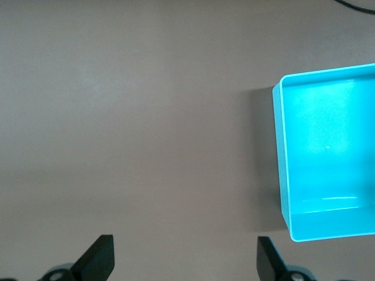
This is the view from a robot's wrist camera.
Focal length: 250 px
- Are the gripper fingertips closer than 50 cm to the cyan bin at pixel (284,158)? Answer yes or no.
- yes
